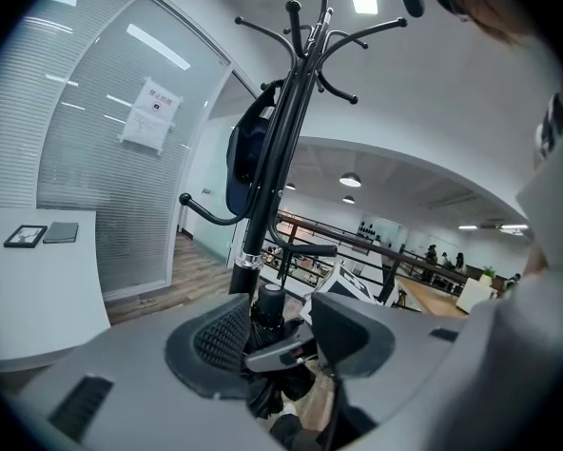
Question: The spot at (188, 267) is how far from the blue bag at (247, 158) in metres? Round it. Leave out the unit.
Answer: 1.9

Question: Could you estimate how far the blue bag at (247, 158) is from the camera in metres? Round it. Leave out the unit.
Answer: 0.3

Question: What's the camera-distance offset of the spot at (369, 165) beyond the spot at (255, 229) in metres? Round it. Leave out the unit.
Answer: 2.6

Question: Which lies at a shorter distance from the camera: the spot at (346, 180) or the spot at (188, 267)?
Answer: spot at (188, 267)

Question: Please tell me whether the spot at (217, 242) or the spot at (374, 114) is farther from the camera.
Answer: spot at (217, 242)

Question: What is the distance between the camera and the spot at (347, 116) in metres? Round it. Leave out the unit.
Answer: 1.5

